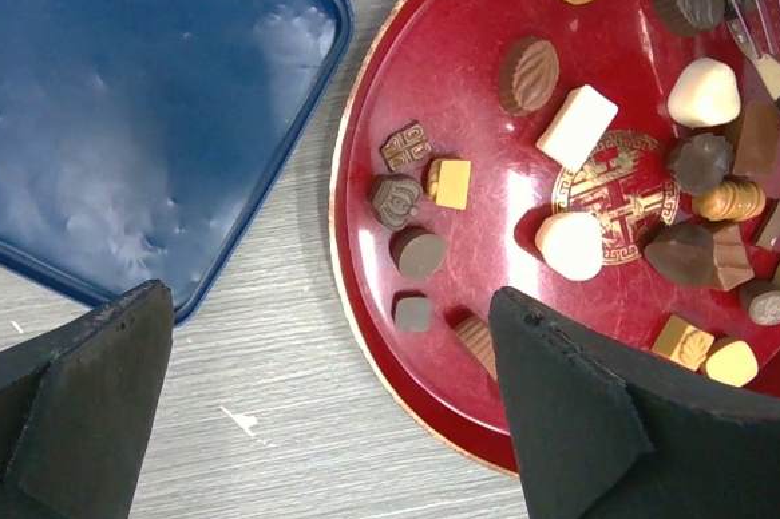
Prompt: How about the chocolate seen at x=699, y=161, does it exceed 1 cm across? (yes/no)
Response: yes

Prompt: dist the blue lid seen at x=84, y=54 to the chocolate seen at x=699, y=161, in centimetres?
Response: 29.3 cm

